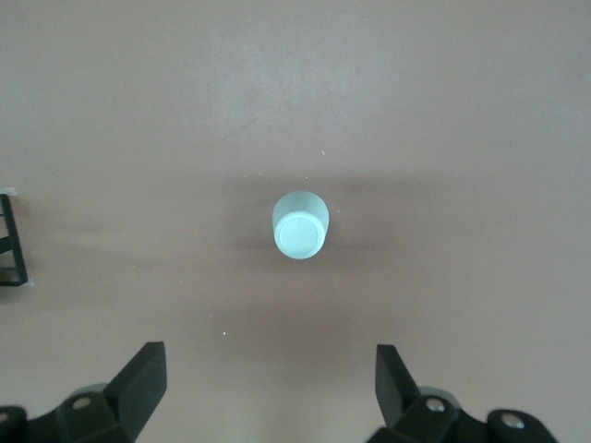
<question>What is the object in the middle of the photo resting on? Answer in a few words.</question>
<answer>A plain greyish-beige surface</answer>
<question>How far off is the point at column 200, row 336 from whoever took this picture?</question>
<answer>53.2 cm</answer>
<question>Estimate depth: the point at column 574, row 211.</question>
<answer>46.9 cm</answer>
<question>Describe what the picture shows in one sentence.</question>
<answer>A light mint, cup-like object sits on a plain greyish-beige surface, with two black gripper fingers at the bottom and part of a black frame at the left edge.</answer>
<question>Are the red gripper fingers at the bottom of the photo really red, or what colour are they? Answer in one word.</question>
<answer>Black</answer>
